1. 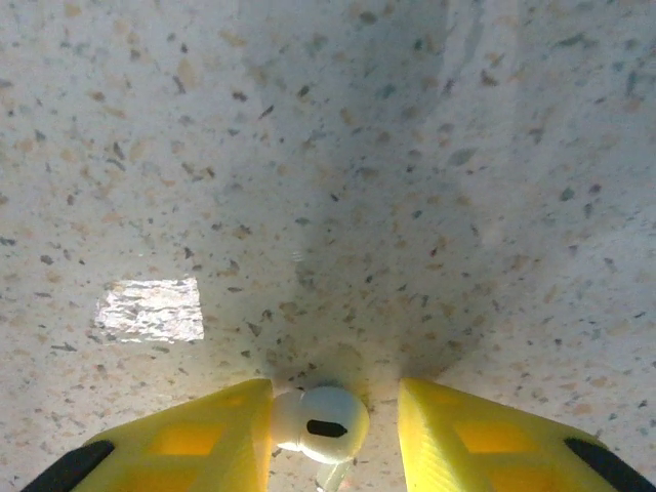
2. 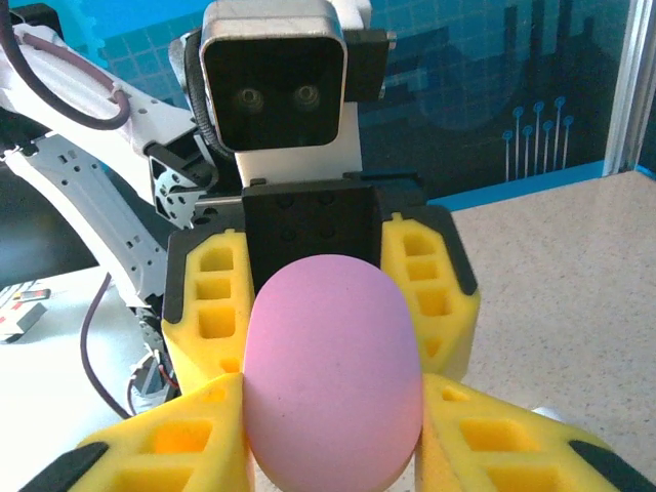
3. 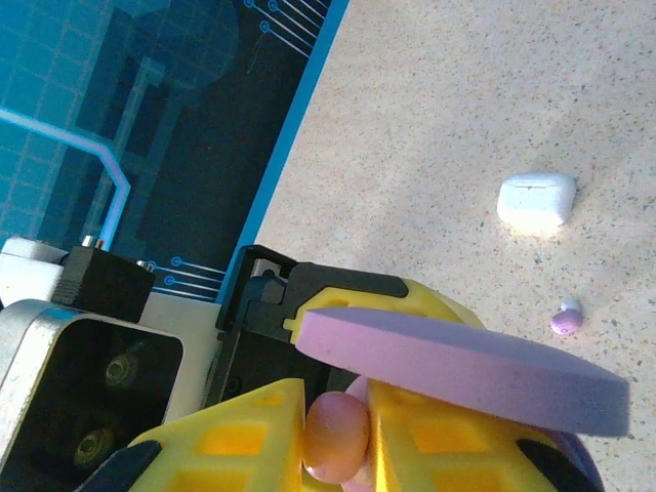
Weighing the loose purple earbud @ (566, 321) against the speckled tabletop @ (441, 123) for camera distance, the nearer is the loose purple earbud.
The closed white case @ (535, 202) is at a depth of 12.8 inches.
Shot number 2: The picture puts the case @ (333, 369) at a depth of 3.2 inches.
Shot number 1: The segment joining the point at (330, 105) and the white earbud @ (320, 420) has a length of 2.5 inches.
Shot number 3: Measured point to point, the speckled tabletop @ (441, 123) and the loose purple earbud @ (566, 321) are 10.0 inches apart.
